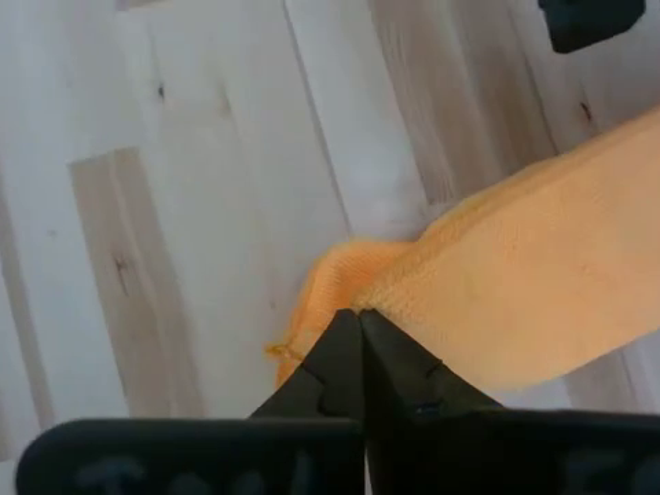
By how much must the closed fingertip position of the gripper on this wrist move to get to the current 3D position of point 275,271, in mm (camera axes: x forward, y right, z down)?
(120, -34, -6)

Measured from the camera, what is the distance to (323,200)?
23.5cm

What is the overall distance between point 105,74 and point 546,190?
0.721ft

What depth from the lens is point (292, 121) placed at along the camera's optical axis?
0.779 ft

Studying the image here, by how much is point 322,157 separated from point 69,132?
0.438ft

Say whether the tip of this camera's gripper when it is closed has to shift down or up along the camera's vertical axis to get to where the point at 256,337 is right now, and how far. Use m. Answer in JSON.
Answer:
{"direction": "down", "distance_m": 0.027}

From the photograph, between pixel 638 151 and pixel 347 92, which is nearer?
pixel 638 151

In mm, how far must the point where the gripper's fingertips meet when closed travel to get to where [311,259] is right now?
124

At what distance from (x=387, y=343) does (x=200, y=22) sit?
22.2cm

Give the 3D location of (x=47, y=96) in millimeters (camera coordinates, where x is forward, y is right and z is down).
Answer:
(226, -149, -79)

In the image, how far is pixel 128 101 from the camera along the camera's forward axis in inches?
9.05

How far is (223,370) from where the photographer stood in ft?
0.733

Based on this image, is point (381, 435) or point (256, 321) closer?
point (381, 435)

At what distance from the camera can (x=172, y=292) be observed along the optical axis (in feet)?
0.735

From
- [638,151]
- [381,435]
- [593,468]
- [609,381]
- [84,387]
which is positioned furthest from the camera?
[609,381]

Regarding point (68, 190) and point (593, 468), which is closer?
point (593, 468)

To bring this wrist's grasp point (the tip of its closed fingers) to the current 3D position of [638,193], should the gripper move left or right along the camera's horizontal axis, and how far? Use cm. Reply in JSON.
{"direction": "right", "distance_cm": 11.0}

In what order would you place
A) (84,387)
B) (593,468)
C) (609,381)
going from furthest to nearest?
(609,381), (84,387), (593,468)

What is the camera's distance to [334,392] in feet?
0.215

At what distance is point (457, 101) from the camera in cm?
24.7

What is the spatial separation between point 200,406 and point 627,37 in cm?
31.0

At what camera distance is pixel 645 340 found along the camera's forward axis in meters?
0.246

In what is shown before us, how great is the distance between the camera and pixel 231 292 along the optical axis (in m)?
0.227

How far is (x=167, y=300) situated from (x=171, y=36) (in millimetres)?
141

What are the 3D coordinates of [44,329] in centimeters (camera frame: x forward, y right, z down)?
(21.7, -14.4, 4.1)

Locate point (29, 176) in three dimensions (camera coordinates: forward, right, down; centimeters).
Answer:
(22.2, -15.6, -3.7)

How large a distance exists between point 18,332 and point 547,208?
247 mm
